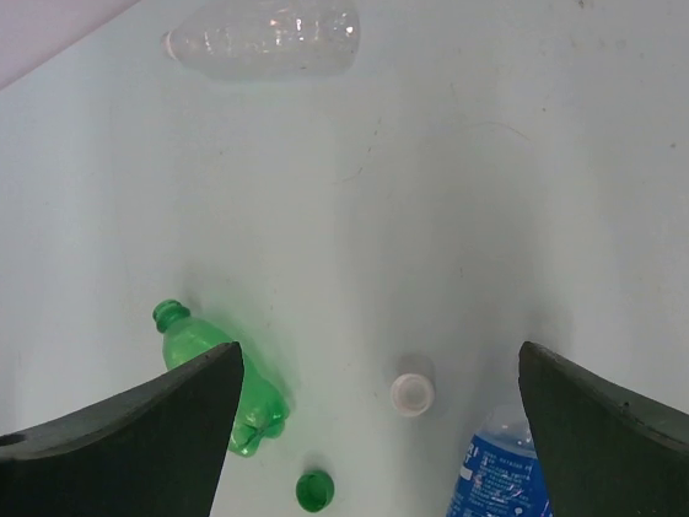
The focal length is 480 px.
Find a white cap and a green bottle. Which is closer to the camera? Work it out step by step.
White cap: pixel (410, 391), depth ≈ 35.8 cm
Green bottle: pixel (189, 335), depth ≈ 40.3 cm
Comparison: 35.8 < 40.3
Answer: white cap
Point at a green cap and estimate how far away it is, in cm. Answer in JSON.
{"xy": [316, 484], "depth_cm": 39.0}
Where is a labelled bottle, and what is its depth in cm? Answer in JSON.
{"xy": [236, 38], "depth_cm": 45.3}
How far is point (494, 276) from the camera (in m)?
0.350
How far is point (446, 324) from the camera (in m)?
0.361
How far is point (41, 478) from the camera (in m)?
0.062
